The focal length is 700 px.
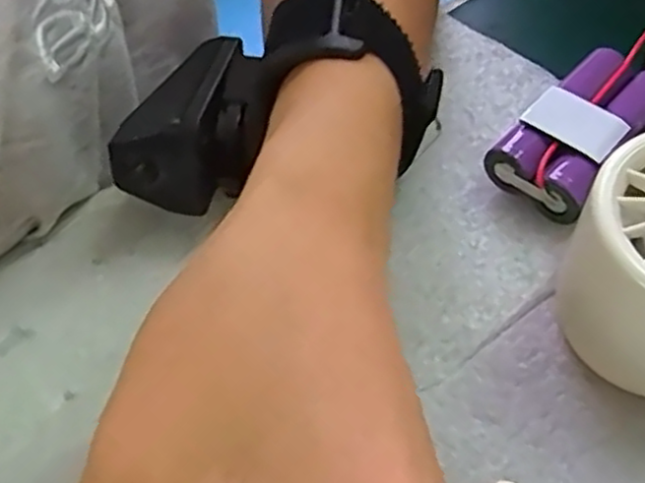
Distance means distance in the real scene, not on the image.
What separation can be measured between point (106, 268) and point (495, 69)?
0.530 feet

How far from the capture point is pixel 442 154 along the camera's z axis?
0.796 feet

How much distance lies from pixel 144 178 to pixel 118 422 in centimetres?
10.0

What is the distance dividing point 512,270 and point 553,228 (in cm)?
2.1

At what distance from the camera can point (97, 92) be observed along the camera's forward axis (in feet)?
0.77

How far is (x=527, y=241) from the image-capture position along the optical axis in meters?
0.22

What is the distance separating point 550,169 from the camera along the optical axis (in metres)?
0.21

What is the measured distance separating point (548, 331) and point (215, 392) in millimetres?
112

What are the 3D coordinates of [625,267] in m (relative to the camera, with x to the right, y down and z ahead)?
(0.069, 0.006, 0.153)

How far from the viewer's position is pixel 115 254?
24.1 cm

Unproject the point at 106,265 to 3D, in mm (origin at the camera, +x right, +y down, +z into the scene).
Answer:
(-70, 8, 239)

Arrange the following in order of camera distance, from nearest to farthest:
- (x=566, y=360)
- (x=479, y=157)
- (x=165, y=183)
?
1. (x=566, y=360)
2. (x=165, y=183)
3. (x=479, y=157)

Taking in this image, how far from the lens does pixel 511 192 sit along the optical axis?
0.23 metres

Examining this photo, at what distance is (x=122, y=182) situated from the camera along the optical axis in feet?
0.72

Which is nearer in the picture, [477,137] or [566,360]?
[566,360]

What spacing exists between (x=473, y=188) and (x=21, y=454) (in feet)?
0.53

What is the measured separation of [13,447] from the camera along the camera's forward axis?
0.21 meters

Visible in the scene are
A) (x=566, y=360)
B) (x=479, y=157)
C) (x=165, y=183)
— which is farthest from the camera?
(x=479, y=157)

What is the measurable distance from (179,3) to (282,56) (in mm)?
65

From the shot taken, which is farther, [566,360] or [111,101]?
[111,101]

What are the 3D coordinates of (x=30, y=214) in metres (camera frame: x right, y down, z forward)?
(-0.097, -0.009, 0.246)

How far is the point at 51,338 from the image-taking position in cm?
22.6

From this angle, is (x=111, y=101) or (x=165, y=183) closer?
(x=165, y=183)
